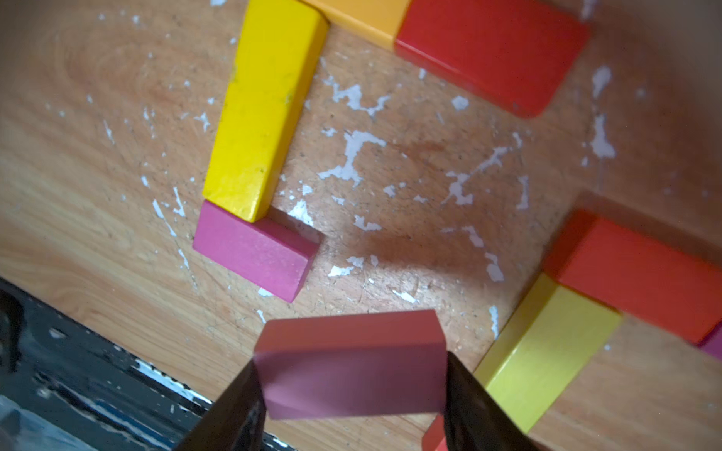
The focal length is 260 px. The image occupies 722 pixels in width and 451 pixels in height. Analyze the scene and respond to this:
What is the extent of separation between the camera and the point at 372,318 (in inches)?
3.55

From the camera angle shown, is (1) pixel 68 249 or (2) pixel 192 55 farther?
(1) pixel 68 249

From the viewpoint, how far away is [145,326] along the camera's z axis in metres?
0.178

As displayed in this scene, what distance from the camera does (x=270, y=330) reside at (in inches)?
3.53

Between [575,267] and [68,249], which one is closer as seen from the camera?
[575,267]

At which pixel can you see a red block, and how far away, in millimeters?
(492, 44), 92 millimeters

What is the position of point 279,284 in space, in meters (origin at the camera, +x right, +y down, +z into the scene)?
(-0.042, 0.028, 0.132)

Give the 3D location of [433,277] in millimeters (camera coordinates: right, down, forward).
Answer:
(36, 24, 133)

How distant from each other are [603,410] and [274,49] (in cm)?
22.3

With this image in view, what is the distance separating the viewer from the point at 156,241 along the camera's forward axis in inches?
6.20

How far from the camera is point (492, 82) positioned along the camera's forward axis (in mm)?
94

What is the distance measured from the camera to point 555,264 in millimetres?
113

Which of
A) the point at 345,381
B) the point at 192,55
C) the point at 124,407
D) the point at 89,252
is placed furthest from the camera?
the point at 124,407

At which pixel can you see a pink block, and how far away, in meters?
(352, 366), 0.081 meters

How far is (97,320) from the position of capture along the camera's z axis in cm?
18.5

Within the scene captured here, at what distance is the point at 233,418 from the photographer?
68 mm

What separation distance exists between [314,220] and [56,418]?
304mm

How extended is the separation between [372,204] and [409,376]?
0.234 feet

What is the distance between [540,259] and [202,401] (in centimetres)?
23.5
